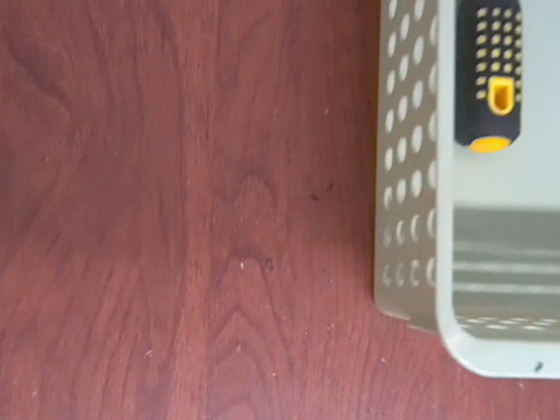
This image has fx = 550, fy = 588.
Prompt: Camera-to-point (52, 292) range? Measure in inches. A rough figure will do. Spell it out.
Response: nine inches

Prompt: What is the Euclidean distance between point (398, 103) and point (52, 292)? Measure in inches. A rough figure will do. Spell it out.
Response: six inches

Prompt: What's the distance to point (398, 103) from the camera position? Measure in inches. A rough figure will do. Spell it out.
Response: nine inches

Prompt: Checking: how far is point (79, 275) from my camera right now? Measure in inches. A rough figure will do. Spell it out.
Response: nine inches

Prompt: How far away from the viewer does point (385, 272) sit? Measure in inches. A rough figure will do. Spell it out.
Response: nine inches

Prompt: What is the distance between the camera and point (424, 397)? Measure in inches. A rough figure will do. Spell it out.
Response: ten inches

